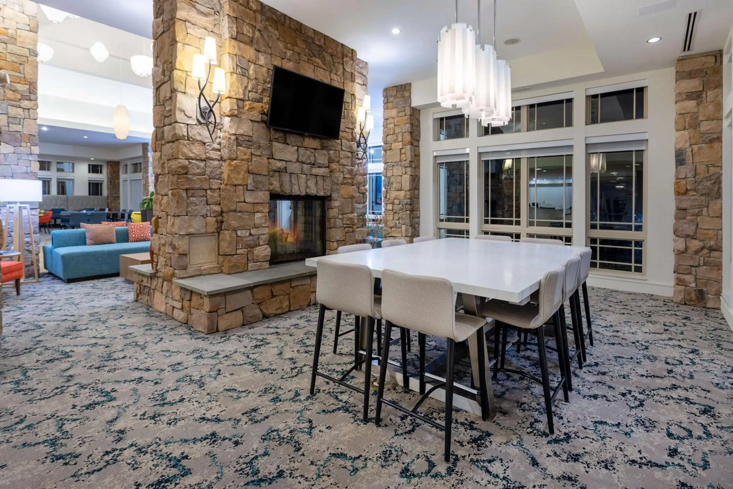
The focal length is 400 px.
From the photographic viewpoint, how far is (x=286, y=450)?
1868 mm

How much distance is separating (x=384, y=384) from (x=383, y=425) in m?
0.20

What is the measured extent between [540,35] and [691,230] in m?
2.87

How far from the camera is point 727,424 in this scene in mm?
2084

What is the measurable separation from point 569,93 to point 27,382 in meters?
6.56

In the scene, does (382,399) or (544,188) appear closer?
(382,399)

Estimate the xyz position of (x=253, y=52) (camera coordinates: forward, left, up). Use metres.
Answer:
(4.06, 1.16, 1.97)

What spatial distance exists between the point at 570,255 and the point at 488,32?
10.2 feet

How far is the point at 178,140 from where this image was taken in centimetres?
364

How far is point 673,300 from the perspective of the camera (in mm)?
4688

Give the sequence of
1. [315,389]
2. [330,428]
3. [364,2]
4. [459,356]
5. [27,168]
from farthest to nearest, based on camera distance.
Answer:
[27,168] → [364,2] → [459,356] → [315,389] → [330,428]

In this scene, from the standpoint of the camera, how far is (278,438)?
1.96m

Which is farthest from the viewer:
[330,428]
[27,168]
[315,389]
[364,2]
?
[27,168]

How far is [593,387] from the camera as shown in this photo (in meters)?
2.53

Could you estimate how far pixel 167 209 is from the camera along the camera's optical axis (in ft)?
12.5

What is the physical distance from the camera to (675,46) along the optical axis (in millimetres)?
4133

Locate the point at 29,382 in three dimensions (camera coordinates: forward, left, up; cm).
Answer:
(255, 218, -89)

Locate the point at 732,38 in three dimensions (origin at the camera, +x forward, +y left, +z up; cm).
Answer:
(365, -338, 189)

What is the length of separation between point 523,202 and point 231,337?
471cm

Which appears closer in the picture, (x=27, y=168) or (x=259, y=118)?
(x=259, y=118)

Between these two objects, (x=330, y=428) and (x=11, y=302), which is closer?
(x=330, y=428)

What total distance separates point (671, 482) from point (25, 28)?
7778 mm

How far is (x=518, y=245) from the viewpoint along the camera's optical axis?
363cm
